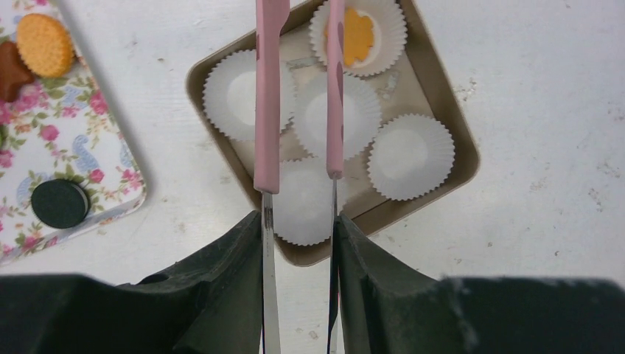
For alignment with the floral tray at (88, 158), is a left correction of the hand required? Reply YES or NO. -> YES
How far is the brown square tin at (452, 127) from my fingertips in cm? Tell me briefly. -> 19.3 centimeters, roughly.
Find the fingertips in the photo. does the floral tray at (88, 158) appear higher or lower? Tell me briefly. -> The floral tray at (88, 158) is higher in the photo.
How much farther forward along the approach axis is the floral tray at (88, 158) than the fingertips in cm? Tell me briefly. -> Approx. 11.8 centimeters.
